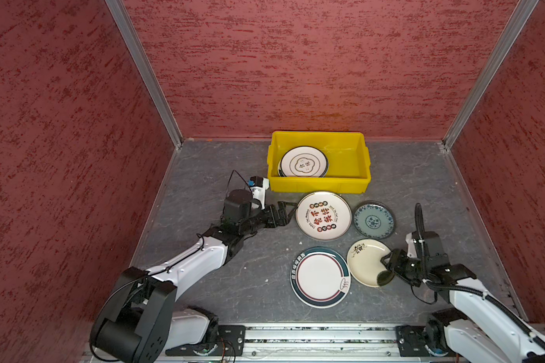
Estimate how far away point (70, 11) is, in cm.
69.1
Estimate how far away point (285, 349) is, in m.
0.74
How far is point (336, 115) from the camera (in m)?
1.18
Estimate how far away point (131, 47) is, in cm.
93.8
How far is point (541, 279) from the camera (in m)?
0.80
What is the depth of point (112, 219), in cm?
84.4
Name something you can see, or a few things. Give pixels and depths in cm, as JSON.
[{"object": "white plate quatrefoil outline", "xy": [297, 161], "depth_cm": 112.0}, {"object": "white plate red characters", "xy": [321, 215], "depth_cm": 100.4}, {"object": "yellow plastic bin", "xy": [348, 170], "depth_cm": 113.8}]
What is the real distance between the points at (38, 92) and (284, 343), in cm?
83.5
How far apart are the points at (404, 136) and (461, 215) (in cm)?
41.8
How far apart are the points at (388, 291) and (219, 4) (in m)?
1.00
